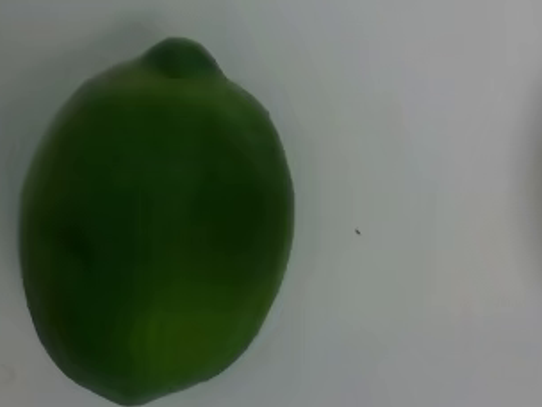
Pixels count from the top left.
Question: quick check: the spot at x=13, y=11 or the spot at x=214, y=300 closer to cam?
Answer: spot at x=214, y=300

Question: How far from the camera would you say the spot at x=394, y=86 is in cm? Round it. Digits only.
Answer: 27

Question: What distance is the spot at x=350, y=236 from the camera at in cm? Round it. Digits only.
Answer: 27

